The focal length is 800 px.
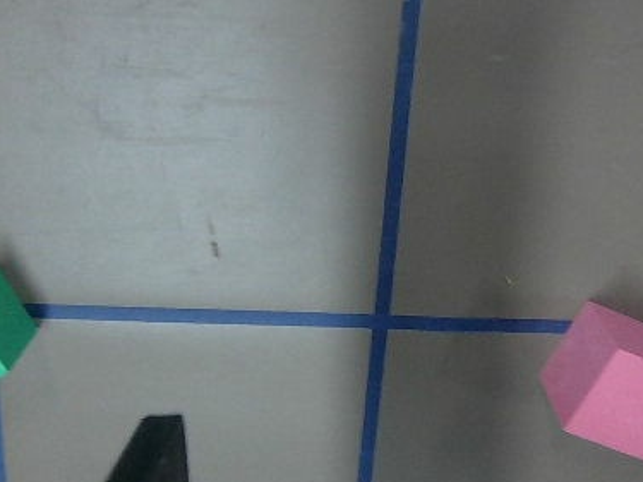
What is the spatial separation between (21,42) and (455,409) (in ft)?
1.105

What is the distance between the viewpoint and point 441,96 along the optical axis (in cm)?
44.1

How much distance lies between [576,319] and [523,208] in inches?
3.26

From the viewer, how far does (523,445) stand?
529mm

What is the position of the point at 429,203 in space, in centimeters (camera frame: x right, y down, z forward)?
(6.3, -2.2, 46.5)

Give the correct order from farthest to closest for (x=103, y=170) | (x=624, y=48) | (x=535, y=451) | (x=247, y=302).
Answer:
(x=535, y=451)
(x=247, y=302)
(x=103, y=170)
(x=624, y=48)

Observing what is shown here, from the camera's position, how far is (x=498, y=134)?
44.9cm

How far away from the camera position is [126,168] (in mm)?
458

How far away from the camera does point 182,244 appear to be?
0.475 m

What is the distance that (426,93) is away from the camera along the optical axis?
440 mm

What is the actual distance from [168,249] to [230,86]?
0.104m

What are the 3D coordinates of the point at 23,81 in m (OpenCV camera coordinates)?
(-0.160, -0.086, 0.440)

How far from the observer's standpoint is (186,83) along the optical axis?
43.9cm

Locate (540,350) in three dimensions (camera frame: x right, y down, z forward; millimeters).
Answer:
(139, 69, 501)

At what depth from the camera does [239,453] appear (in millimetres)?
531

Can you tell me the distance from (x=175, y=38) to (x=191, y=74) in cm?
2.0

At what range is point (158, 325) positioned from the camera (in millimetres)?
496

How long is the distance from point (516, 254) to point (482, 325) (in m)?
0.051

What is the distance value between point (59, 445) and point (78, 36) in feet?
0.860

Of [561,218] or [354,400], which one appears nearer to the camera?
[561,218]

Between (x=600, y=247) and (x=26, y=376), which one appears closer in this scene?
(x=600, y=247)

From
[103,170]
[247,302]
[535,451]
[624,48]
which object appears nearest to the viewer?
[624,48]

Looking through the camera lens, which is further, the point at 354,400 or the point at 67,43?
the point at 354,400
